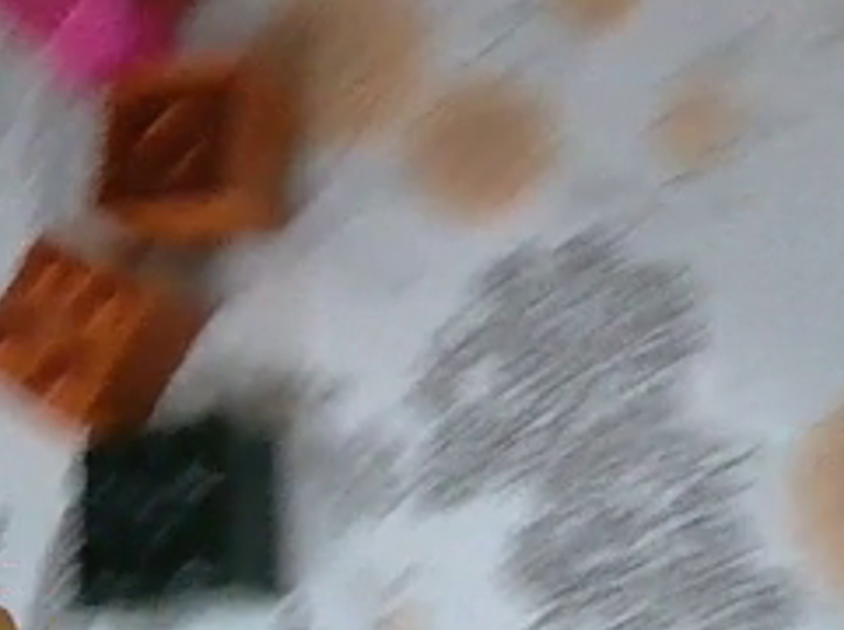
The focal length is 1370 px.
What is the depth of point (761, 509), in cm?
22.4
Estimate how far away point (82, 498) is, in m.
0.24
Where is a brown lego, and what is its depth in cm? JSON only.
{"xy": [82, 337], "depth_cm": 25.3}
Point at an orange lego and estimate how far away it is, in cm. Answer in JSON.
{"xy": [197, 131], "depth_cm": 26.4}
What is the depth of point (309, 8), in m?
0.29
